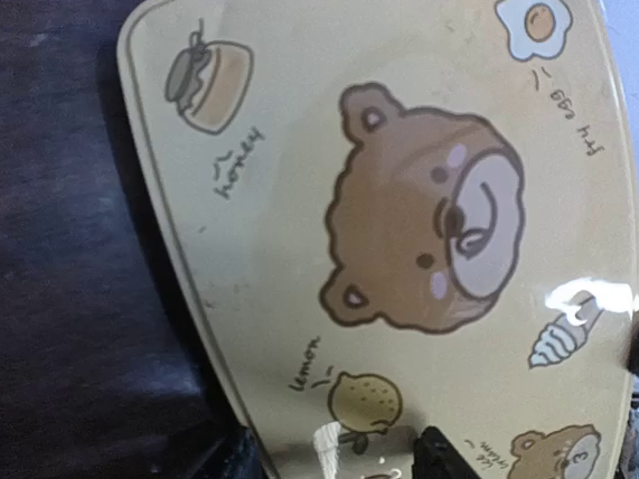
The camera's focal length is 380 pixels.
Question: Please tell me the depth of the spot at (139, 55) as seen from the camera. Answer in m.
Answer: ~0.072 m.

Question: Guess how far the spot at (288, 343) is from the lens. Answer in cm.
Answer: ~8.2 cm.

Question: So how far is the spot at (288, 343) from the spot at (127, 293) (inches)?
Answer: ~1.6 in.

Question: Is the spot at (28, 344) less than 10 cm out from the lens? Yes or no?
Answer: Yes.

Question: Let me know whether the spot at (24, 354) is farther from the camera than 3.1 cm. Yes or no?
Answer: Yes.

